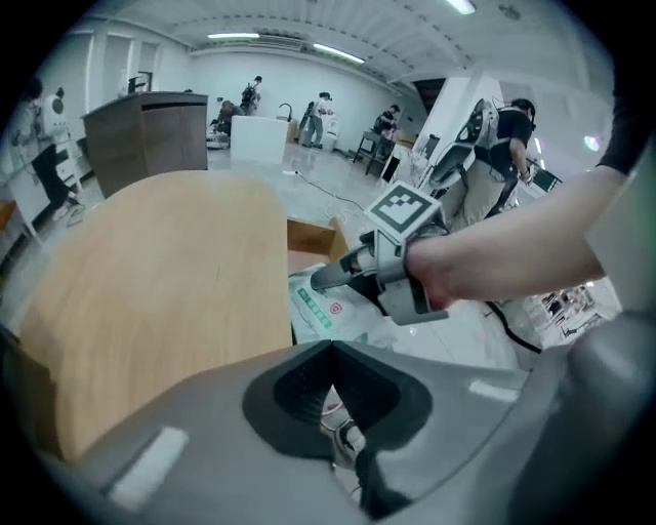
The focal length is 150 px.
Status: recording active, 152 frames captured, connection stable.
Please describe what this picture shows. A wide-angle view of a bright indoor workspace shows a gripper in the foreground, a light wooden table, a person's arm with a hand-held gripper reaching towards a white and green packet, and several people working in the background.
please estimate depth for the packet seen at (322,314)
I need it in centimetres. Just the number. 19
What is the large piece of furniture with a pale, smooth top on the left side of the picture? It is a wooden table.
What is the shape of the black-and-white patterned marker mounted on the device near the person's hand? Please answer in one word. Square.
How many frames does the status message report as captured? The status message reports 152 frames captured.
